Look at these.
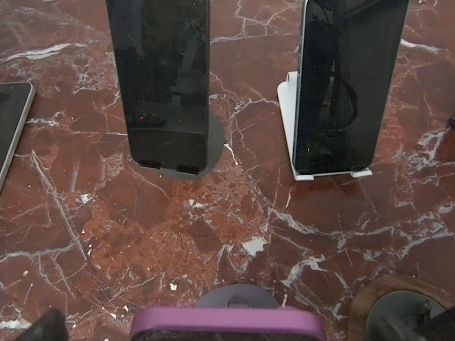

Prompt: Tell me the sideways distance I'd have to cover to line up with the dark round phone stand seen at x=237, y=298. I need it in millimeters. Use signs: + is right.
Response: +22

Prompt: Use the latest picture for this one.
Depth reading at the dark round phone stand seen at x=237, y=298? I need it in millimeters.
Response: 254

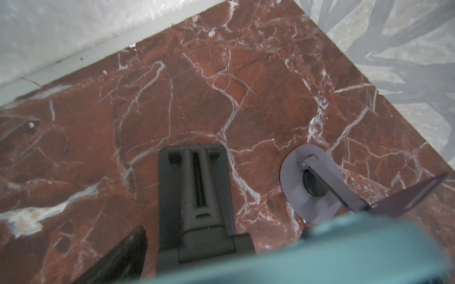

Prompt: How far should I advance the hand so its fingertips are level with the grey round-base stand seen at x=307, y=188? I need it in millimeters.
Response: 81

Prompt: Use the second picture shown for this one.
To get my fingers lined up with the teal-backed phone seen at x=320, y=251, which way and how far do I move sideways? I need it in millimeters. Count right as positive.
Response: +37

